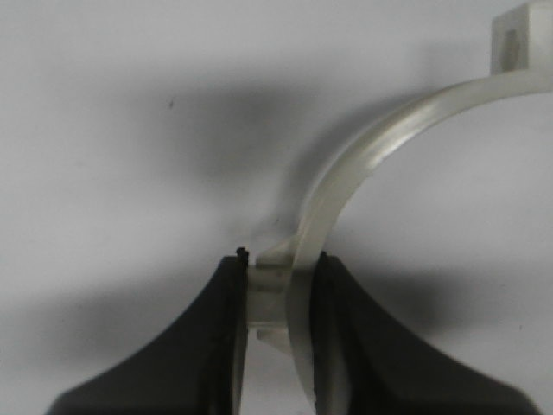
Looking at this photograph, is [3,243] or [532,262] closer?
[3,243]

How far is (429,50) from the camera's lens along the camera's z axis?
151mm

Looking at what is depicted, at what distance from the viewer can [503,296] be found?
0.17 metres

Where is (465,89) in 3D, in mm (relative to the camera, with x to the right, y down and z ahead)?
(50, -27, 115)

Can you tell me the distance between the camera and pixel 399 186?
154 mm

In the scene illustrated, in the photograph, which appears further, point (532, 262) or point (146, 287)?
point (532, 262)

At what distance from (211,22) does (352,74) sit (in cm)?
5.0

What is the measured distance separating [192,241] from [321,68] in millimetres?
74

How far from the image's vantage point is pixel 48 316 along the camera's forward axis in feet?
0.45

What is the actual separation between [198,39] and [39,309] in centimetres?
10.0

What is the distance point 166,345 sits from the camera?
75 millimetres

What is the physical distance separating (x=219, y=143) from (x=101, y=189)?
40mm

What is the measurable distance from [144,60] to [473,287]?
144 millimetres

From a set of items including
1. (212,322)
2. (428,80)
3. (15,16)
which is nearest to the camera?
(212,322)

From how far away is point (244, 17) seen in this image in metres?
0.14

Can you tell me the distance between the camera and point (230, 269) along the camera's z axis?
0.11 m

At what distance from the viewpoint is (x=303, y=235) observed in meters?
0.12

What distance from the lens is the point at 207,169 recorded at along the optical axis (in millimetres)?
142

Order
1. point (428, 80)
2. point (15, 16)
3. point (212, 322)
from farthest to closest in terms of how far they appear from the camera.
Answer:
point (428, 80)
point (15, 16)
point (212, 322)

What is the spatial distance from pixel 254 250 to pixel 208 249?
16mm

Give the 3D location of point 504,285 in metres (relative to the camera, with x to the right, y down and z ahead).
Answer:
(0.088, 0.038, 0.165)

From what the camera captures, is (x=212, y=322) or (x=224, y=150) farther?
(x=224, y=150)

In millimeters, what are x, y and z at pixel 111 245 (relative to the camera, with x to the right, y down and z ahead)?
(-54, 19, 138)
